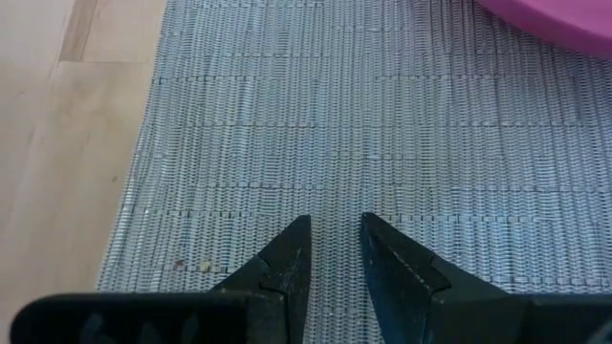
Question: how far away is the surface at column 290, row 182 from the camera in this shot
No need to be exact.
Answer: Depth: 12 cm.

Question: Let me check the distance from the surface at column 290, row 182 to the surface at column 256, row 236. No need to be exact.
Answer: That's roughly 2 cm.

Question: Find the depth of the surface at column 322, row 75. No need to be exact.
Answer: It's about 13 cm away.

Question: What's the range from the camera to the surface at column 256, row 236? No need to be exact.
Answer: Looks like 11 cm.

